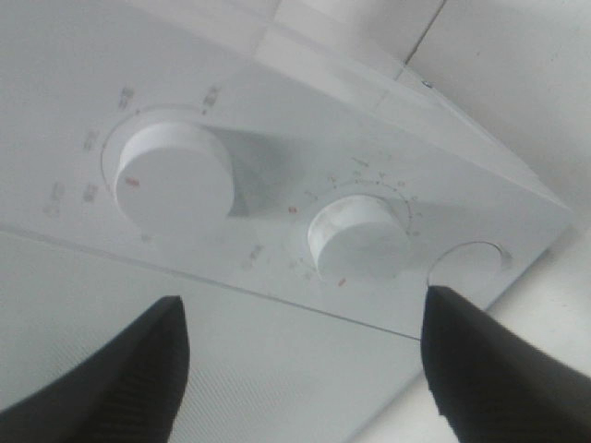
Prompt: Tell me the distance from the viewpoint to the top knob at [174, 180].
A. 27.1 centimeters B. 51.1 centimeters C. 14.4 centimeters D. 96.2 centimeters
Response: C.

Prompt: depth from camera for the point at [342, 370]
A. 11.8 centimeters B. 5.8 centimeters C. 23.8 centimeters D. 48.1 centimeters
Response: C.

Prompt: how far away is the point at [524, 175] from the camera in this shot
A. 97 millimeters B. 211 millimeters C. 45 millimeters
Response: B.

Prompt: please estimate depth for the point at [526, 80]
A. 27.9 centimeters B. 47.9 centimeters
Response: A.

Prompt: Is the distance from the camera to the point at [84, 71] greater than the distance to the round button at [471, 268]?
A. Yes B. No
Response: B.

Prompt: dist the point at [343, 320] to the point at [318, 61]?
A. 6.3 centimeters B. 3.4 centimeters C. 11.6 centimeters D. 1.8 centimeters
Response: C.

